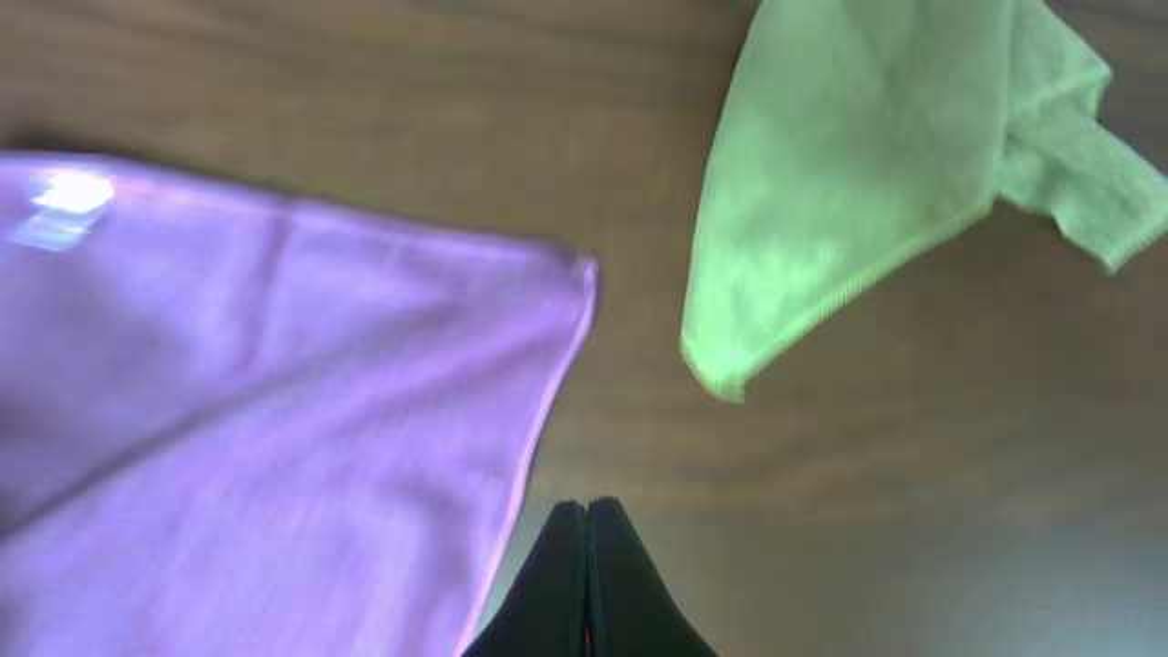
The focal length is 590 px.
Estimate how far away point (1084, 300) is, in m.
0.294
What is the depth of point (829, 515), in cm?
28.8
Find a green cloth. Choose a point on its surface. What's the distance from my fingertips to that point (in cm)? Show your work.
Where the fingertips would meet: at (577, 543), depth ≈ 9.5 cm
Green cloth: at (909, 110), depth ≈ 25.1 cm
Ahead = object depth − fingertip depth = 25.1 − 9.5 = 15.6 cm
Right of the fingertips ≈ 14.2 cm
Down from the fingertips ≈ -12.7 cm
Distance = √(ahead² + right² + down²) = √(15.6² + 14.2² + (-12.7)²) = 24.6 cm
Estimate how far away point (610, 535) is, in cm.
7.9
